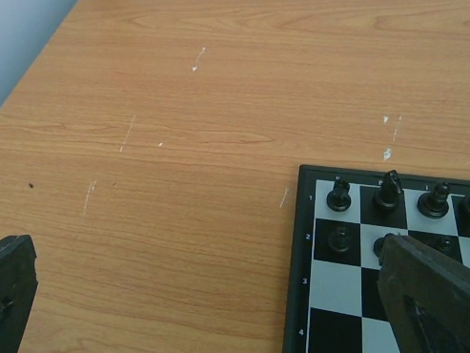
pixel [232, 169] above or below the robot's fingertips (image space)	Above.
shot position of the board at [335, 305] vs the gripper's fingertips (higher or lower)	Lower.
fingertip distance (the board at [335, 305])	19 cm.
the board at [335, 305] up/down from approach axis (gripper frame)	13 cm down.
